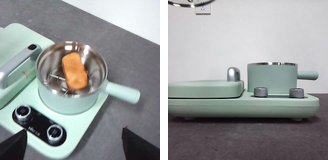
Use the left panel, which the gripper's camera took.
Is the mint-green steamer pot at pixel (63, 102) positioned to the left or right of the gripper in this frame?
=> For the mint-green steamer pot at pixel (63, 102), it's left.
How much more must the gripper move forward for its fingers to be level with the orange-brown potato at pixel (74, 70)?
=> Around 26.1 cm forward.
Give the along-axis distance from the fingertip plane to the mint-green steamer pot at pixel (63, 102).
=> Roughly 22.3 cm ahead of the tips.
